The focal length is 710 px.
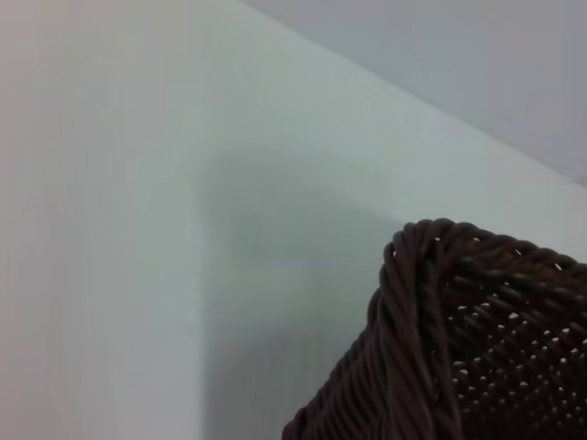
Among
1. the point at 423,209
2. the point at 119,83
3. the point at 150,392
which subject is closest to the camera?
the point at 150,392

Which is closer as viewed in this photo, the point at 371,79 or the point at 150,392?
the point at 150,392

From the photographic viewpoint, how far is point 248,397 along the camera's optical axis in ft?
0.945

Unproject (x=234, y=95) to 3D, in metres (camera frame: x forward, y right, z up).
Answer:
(0.371, -0.031, 0.064)

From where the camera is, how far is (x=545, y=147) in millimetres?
525

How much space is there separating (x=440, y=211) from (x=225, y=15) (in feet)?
0.556

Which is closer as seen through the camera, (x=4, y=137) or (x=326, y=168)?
(x=4, y=137)

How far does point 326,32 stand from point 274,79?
58 millimetres

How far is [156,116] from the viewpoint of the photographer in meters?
0.330

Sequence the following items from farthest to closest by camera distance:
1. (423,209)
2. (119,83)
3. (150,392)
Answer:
(423,209) > (119,83) > (150,392)

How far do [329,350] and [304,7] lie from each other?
20.4cm

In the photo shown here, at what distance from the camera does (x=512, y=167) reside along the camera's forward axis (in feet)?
1.696

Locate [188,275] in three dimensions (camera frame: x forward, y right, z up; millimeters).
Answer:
(298, -44, -23)

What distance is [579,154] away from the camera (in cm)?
53.2

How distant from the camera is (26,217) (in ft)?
0.872

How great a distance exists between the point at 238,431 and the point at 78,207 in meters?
0.109

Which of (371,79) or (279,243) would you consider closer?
(279,243)

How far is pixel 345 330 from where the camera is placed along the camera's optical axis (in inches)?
13.34

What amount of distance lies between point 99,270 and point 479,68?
294 mm

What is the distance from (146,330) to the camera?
0.899 ft

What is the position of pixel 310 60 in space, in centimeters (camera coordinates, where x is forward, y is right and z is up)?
(43.2, 1.0, 9.5)

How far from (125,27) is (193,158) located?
0.076 m

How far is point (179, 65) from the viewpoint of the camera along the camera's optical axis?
0.358 metres
